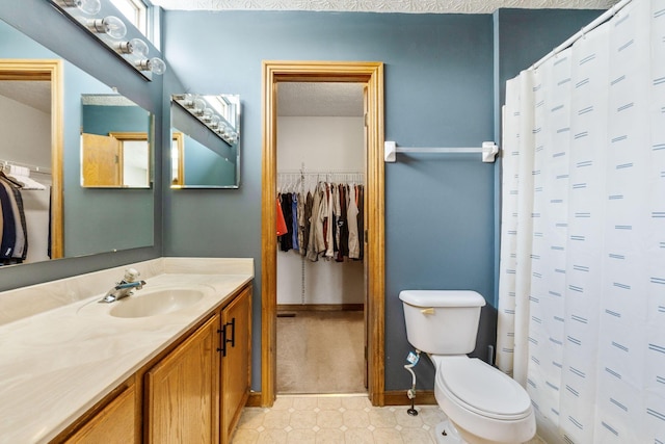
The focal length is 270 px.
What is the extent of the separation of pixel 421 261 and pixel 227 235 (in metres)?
1.23

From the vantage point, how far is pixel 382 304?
1688mm

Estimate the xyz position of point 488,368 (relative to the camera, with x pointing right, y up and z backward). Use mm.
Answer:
(785, -735, -1354)

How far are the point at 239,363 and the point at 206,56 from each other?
1834 mm

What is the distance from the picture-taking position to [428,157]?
1.71 meters

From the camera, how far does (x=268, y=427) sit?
4.91ft

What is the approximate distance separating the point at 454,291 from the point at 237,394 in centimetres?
136

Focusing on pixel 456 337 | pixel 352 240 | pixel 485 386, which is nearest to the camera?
pixel 485 386

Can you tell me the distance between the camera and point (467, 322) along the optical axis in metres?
1.54

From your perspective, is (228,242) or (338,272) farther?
(338,272)

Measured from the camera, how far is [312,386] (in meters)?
1.87

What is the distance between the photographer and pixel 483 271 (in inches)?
67.7

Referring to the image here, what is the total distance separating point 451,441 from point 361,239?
192cm

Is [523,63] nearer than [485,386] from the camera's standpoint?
No

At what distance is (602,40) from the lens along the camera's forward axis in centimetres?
110

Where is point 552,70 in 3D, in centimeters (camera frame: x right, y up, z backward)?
(110, 76, -135)

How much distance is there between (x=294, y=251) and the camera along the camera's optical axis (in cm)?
330

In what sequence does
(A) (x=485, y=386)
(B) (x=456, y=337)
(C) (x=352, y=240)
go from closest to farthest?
1. (A) (x=485, y=386)
2. (B) (x=456, y=337)
3. (C) (x=352, y=240)

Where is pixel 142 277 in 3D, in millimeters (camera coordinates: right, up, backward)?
(-1051, -305, -1496)

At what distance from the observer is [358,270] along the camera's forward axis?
334 cm

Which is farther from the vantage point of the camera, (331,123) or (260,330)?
(331,123)

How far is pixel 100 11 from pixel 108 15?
78 mm

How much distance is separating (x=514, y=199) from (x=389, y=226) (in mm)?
738
